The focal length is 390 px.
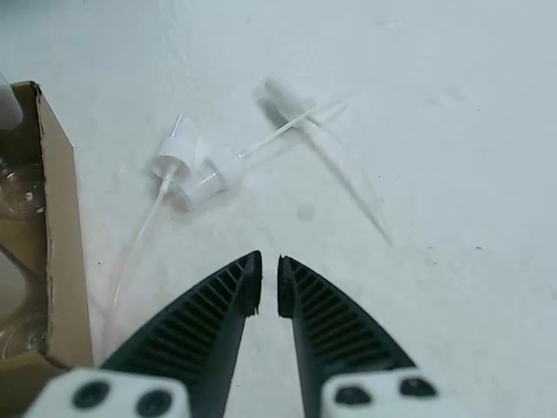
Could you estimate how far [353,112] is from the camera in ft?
0.974

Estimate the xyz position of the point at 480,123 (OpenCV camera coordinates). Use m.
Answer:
(0.146, -0.065, 0.297)

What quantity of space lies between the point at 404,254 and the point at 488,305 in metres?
0.051

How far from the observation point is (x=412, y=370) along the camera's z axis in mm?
80

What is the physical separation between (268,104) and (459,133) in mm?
143

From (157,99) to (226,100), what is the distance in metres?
0.052

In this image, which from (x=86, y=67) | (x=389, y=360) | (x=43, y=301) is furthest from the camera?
(x=86, y=67)

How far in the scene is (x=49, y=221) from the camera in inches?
7.05

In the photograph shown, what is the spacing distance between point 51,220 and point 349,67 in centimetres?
25.0

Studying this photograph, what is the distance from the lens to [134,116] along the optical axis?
0.932 ft

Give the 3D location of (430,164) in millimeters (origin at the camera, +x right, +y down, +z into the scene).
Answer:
(99, -31, 272)

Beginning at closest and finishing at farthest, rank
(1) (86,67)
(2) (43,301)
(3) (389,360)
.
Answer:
(3) (389,360), (2) (43,301), (1) (86,67)

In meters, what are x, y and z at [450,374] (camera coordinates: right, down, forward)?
(0.081, 0.082, 0.196)

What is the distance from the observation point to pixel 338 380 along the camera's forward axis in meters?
0.076

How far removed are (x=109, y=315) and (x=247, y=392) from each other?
8.1 cm

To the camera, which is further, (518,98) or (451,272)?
(518,98)

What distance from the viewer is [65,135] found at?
24.9 centimetres

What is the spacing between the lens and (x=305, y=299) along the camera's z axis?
0.112m

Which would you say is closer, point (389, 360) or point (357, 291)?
point (389, 360)

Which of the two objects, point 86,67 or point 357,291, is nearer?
point 357,291

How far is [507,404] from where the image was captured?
18.9 centimetres

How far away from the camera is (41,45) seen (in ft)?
1.071

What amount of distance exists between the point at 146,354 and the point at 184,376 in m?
0.012
